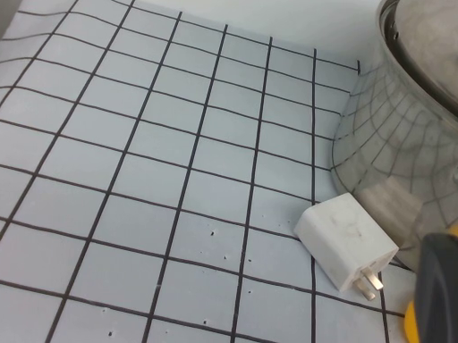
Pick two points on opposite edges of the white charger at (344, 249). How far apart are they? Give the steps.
Physical size ≈ 5.0 cm
Endpoints: (323, 269), (375, 222)
Apparent size = √((375 − 323)² + (269 − 222)²) = 70 px
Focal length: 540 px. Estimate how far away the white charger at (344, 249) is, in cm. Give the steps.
Depth = focal length × physical size / apparent size = 540 × 5.0 / 70 = 38.6 cm
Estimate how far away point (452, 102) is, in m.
0.32
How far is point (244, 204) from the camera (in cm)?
40.2
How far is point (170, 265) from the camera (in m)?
0.35
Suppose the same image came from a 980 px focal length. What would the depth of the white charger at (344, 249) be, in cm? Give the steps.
Depth = focal length × physical size / apparent size = 980 × 5.0 / 70 = 70.0 cm
